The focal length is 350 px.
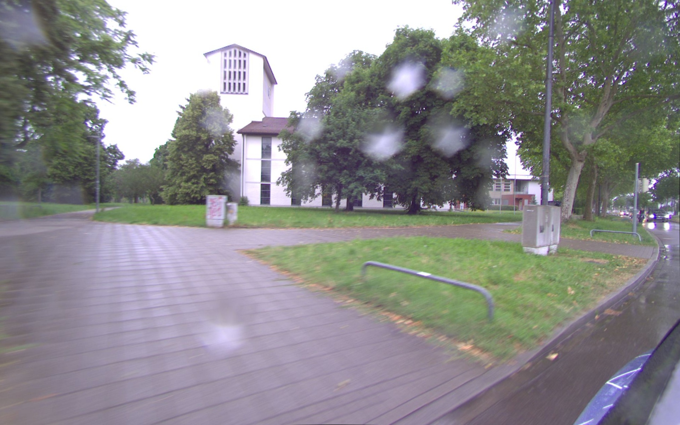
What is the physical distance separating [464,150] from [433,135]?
135 inches

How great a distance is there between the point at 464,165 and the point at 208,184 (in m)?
32.8

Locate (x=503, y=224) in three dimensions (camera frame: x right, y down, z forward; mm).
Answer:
(9166, 851, 19236)

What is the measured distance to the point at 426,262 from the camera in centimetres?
692

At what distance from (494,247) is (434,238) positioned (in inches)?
66.0

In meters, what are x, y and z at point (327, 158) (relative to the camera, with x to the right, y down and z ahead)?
(-0.45, -2.79, 20.51)

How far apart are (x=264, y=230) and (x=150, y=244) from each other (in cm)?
439

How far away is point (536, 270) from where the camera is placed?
6.58 m

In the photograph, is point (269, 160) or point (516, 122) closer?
point (516, 122)

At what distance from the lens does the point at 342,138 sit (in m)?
21.0

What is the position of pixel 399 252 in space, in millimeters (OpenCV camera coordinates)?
(1438, 952, 7939)

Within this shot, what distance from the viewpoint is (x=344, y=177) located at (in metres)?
20.4

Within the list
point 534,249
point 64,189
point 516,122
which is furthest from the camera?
point 64,189

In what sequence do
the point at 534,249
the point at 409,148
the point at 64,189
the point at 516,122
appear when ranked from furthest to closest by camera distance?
the point at 64,189 > the point at 409,148 > the point at 516,122 > the point at 534,249

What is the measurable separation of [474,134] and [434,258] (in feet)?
66.2

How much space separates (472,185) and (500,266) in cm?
2137

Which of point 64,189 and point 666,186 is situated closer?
point 64,189

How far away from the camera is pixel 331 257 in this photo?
6.87 meters

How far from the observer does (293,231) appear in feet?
37.5

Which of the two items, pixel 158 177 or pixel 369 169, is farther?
pixel 158 177

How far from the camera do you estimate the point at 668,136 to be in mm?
39394

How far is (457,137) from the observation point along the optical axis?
25318 mm

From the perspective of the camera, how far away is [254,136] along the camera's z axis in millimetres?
46305
